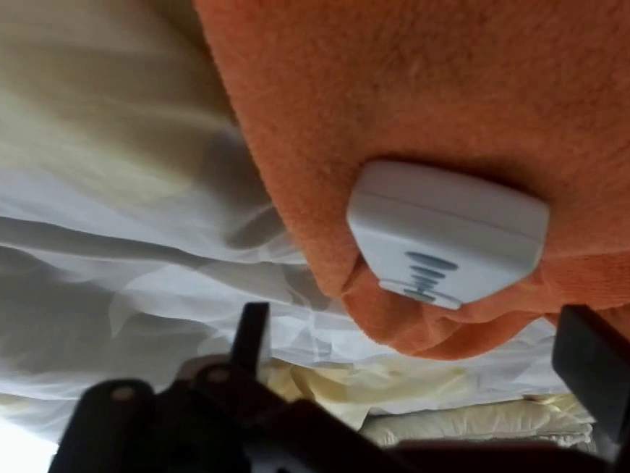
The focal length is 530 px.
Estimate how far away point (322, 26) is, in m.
0.12
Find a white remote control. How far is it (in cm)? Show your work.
Pixel: (448, 232)
Edges: (347, 214), (538, 262)
Apparent span = √((538 − 347)² + (262 − 214)²) = 197 px
Real span ≈ 5.7 cm
Depth = focal length × real span / apparent span = 530 × 5.7 / 197 = 15.3 cm
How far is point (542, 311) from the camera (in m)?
0.30
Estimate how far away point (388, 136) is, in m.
0.14
